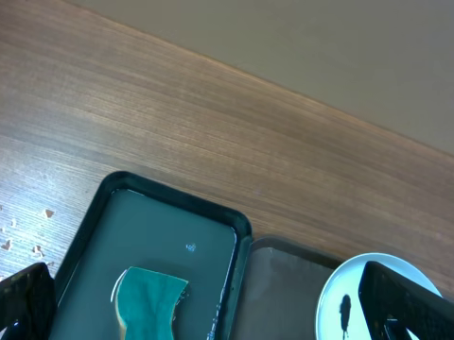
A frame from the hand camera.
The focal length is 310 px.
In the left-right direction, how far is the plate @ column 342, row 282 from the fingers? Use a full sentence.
The left-right offset of the plate @ column 342, row 282 with respect to the end effector is 16.7 cm right.
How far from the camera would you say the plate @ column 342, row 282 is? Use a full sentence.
The plate @ column 342, row 282 lies at roughly 37.7 cm from the camera.
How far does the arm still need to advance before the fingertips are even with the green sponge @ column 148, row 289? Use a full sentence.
In the pointing direction, the distance still to close between the jaws and the green sponge @ column 148, row 289 is 16.5 cm.
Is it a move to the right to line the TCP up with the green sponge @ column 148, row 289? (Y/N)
N
